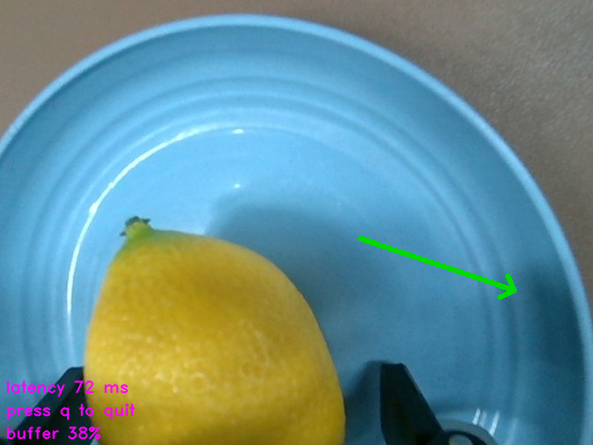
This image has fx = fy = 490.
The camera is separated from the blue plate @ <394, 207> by 14.3 cm.
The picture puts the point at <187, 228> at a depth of 15.7 cm.
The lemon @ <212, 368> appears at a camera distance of 10.6 cm.
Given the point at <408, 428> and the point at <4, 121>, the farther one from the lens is the point at <4, 121>.
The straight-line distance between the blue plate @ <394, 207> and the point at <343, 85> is 3.8 cm.
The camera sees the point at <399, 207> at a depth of 14.3 cm.
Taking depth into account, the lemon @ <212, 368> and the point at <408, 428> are 5.3 cm apart.
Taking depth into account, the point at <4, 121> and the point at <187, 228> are 8.9 cm apart.
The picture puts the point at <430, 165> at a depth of 13.8 cm.
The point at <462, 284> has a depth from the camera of 14.2 cm.
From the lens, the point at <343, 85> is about 13.7 cm away.
